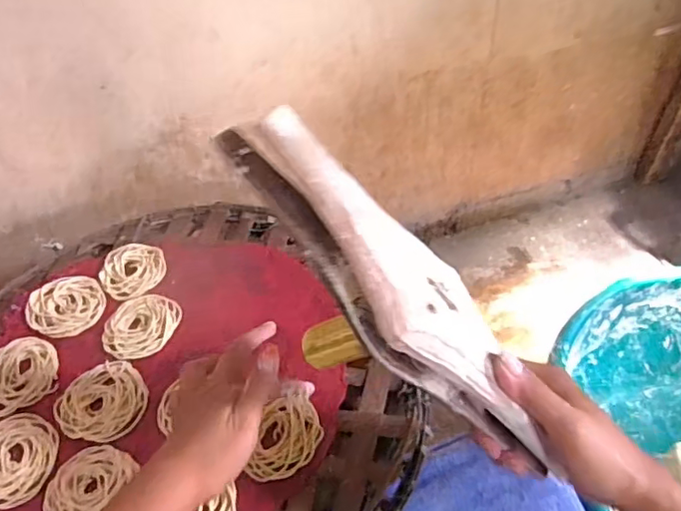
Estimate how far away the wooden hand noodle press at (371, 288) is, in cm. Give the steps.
Endpoints: (282, 105), (559, 478)
Physical size ~ 29.1 cm
Apparent size = sqrt((559 - 282)**2 + (478 - 105)**2) = 465 px
Focal length ~ 580 px
Distance = focal length * physical size / apparent size = 580 * 29.1 / 465 = 36.3 cm
